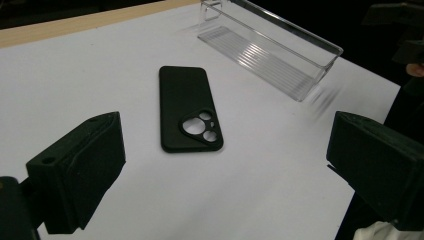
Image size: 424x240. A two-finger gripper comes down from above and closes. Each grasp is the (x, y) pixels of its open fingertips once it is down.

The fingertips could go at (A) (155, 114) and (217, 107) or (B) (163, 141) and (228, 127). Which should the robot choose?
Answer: A

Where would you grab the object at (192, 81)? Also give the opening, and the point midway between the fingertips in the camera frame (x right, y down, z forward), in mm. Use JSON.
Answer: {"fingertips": [[155, 103], [217, 104]], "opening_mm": 90, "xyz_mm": [-36, -23, 315]}

